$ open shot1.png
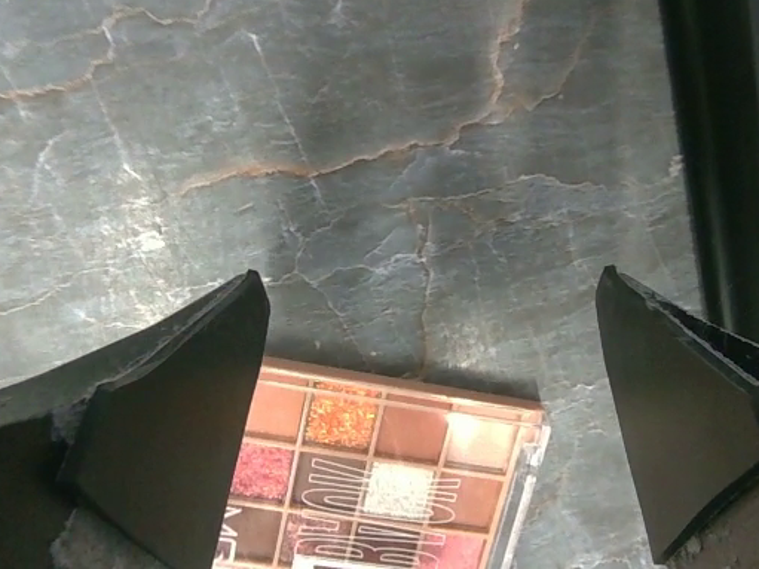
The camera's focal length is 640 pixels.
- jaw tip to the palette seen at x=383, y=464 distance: 2.3 inches.
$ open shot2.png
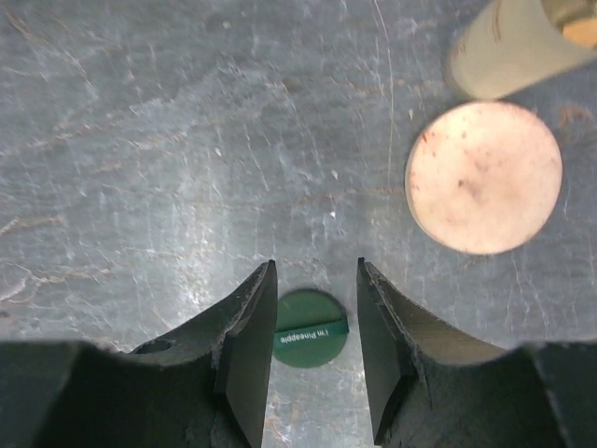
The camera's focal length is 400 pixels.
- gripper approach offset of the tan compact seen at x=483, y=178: 3.3 inches.
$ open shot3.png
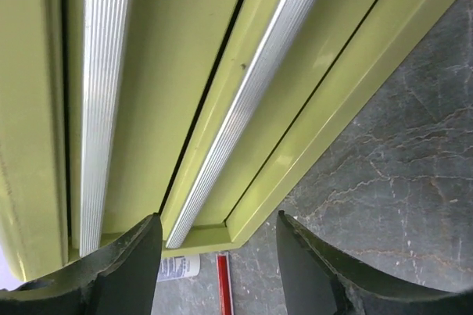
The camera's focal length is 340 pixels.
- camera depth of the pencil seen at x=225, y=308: 12.7 inches.
